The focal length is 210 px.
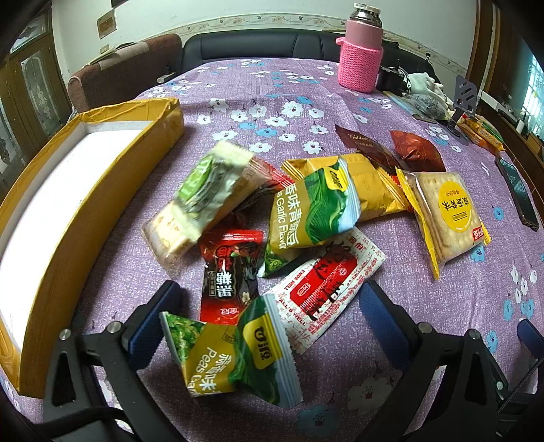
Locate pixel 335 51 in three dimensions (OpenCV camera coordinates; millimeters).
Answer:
(393, -1038, 889)

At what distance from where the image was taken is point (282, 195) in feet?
0.369

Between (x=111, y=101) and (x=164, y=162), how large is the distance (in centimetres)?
120.8

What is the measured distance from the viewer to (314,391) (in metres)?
0.078

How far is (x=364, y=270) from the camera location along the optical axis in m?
0.098

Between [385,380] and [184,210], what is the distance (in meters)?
0.146

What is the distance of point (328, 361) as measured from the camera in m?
0.087

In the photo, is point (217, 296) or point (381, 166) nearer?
point (217, 296)

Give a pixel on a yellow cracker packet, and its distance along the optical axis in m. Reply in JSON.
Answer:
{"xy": [445, 210], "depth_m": 0.111}

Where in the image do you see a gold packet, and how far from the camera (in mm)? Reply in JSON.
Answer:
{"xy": [367, 183], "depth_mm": 125}

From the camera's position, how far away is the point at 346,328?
0.318 ft

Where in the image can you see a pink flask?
(362, 51)

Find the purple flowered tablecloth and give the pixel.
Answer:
[306,95]

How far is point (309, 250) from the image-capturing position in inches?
4.14

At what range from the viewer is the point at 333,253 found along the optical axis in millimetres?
102

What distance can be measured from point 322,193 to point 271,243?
0.111 ft

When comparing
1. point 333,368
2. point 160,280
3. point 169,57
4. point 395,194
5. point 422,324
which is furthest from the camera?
point 169,57

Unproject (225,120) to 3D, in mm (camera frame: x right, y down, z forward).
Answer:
(-52, -122, 221)

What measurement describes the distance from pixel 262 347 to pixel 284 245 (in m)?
0.047

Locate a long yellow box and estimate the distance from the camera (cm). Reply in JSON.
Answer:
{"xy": [112, 190], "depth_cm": 11.5}

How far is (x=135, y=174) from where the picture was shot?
141 mm

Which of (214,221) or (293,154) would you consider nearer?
(214,221)
